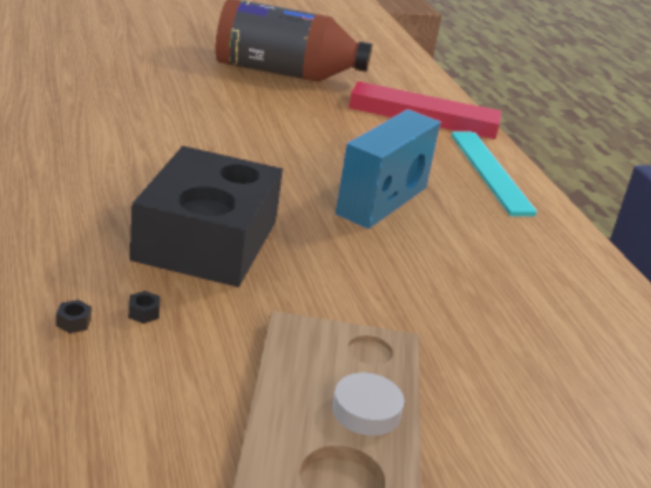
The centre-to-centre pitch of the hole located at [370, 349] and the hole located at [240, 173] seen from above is 17.1cm.
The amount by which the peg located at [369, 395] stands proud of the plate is 1.1cm.
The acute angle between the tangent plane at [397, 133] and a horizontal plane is 0 degrees.
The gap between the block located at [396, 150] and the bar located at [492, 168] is 5.8cm.
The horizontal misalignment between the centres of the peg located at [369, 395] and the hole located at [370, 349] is 5.6cm.
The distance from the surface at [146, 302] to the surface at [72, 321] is 5.2cm.
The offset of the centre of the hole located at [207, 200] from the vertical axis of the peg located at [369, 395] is 18.9cm.
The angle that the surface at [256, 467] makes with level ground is 0 degrees.
